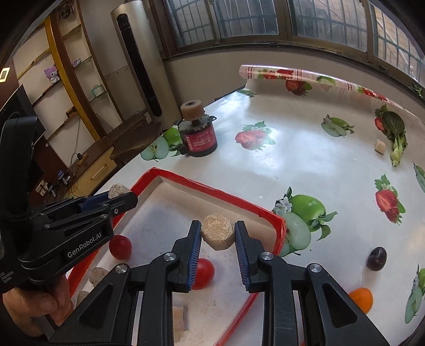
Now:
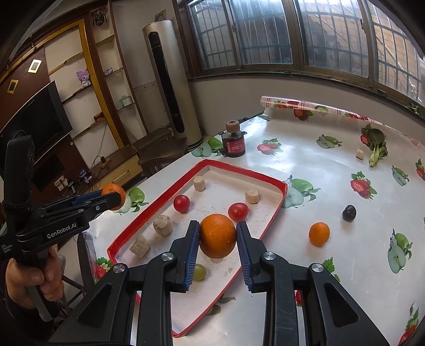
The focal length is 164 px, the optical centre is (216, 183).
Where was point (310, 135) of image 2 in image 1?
[311, 116]
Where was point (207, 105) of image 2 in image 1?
[185, 85]
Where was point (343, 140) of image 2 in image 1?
[355, 125]
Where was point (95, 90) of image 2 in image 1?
[65, 85]
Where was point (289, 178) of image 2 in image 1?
[287, 195]
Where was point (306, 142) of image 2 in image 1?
[307, 126]
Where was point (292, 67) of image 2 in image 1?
[278, 37]
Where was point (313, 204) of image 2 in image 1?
[325, 246]
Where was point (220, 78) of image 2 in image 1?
[197, 54]
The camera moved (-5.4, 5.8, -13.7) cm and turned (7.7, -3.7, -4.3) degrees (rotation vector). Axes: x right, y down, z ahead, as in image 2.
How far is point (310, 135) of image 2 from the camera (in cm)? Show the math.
In image 1: (311, 116)
Lens distortion: too large to triangulate
Depth by eye ≈ 44.0 cm
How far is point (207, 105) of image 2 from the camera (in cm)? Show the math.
In image 1: (185, 85)
Lens distortion: too large to triangulate
Depth by eye ≈ 191.3 cm
